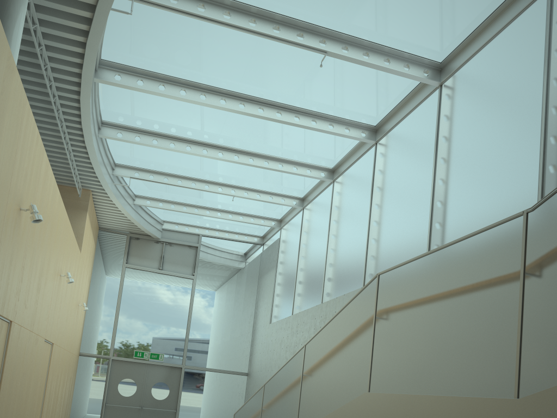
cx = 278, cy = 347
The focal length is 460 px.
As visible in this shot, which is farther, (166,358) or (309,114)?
(166,358)

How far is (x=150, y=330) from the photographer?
42.9ft

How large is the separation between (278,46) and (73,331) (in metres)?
7.29

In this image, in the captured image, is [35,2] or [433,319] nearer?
[433,319]

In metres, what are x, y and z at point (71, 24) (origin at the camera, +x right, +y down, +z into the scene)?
(-2.28, -3.55, 5.08)

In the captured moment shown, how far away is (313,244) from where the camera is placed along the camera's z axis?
10129mm

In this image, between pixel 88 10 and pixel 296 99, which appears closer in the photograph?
pixel 88 10

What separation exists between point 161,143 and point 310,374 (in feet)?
18.9

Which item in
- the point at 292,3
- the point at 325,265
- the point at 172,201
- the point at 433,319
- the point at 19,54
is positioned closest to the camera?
the point at 433,319

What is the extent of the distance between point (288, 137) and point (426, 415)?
675cm

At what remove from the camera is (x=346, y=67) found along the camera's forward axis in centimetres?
631

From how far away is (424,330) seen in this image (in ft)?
10.5

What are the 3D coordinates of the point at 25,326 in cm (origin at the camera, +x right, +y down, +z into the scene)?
(-312, -26, 569)

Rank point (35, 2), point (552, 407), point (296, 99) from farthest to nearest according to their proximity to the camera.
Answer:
point (296, 99) → point (35, 2) → point (552, 407)

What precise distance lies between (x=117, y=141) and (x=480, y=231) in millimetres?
7983

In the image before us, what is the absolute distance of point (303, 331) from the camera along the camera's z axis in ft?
32.4

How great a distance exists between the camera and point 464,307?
2.83 m

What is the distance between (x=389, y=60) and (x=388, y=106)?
120 cm

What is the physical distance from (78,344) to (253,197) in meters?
5.78

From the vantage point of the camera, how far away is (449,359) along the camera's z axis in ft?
9.52

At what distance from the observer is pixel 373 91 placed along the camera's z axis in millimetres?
6808

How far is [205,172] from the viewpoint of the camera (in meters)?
9.88

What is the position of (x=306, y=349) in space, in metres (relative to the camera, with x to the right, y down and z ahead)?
(0.32, 0.03, 5.27)
